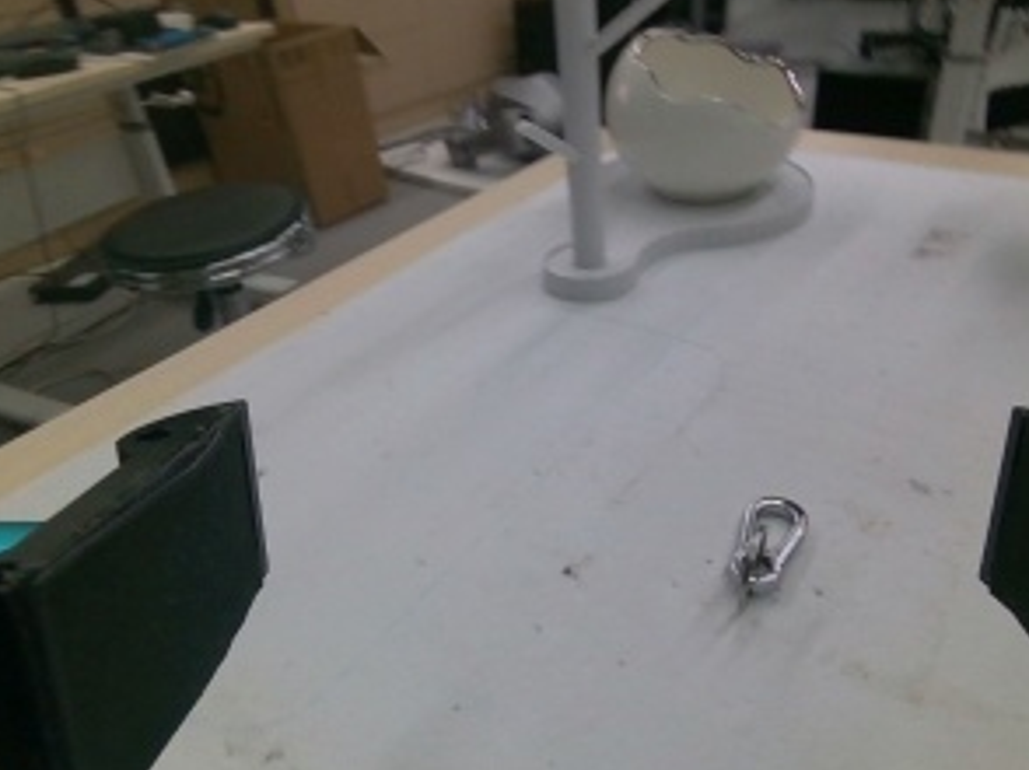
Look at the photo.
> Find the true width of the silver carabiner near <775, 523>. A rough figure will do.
20mm
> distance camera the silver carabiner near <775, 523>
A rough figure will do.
292mm
